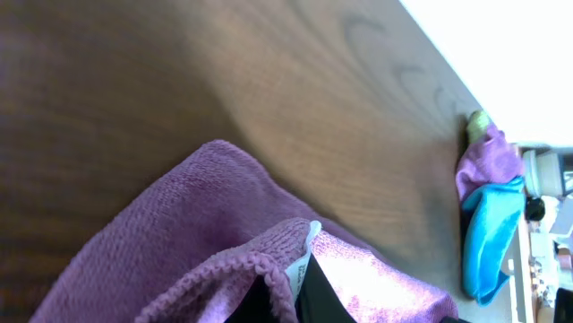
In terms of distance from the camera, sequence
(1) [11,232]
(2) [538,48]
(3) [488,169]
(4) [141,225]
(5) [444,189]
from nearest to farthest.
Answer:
(1) [11,232] → (4) [141,225] → (5) [444,189] → (3) [488,169] → (2) [538,48]

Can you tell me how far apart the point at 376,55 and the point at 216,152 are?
22.2 centimetres

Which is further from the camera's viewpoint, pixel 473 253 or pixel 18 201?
pixel 473 253

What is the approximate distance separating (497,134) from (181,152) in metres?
0.524

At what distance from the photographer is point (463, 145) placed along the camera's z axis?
1.728 feet

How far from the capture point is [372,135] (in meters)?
0.278

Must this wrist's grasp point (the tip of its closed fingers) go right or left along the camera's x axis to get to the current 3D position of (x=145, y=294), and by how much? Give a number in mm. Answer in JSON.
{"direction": "left", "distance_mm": 59}

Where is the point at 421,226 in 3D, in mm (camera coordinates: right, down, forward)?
(161, 79, 353)

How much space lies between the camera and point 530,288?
1014 mm

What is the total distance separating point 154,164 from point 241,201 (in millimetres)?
49

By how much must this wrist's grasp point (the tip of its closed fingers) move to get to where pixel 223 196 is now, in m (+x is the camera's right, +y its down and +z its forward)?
(-0.033, -0.015, 0.056)

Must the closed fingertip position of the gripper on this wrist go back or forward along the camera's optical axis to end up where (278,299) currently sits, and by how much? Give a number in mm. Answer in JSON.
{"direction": "back", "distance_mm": 30}

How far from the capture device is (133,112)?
0.125 meters

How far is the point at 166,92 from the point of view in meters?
0.137

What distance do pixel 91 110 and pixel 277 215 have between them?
108 mm

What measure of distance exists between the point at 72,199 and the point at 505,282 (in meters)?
0.634

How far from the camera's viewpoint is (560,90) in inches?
25.62

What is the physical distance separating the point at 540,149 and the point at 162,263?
138.5 centimetres

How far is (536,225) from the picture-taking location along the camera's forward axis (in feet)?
3.577

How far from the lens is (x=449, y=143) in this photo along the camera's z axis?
465mm

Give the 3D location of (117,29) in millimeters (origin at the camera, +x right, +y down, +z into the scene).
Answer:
(-73, -57, 123)

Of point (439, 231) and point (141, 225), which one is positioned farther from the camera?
point (439, 231)

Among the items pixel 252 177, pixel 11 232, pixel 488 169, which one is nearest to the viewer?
pixel 11 232

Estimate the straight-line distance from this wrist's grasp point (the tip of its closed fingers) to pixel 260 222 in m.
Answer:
0.072

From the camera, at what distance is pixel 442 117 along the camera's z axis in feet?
1.468

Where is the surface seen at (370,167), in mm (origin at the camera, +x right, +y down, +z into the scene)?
(76, 5, 273)

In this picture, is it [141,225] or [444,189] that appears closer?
[141,225]
